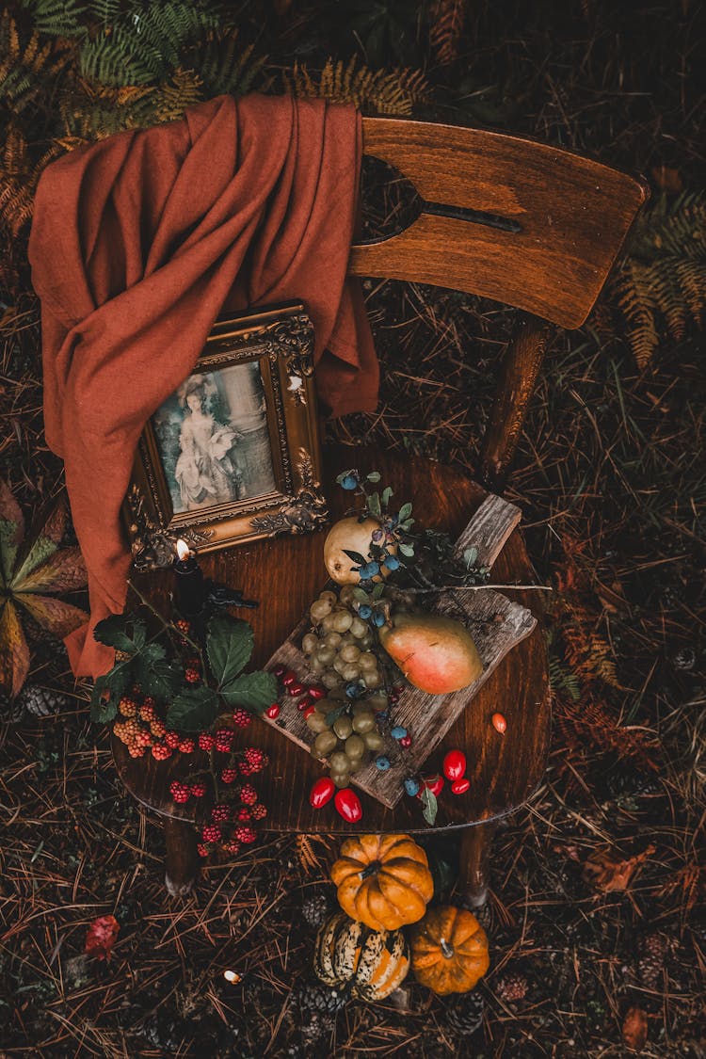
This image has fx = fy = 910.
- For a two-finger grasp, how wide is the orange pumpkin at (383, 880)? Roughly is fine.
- Roughly 99 millimetres.
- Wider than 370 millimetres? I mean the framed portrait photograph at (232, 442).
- No.
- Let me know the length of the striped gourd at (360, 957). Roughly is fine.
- It's about 102 millimetres long.
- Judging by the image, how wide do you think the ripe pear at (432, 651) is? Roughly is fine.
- I'd estimate 63 millimetres.
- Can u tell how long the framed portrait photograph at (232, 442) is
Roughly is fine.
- About 262 millimetres, I think.
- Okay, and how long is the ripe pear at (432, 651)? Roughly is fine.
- Best guess, 88 millimetres.
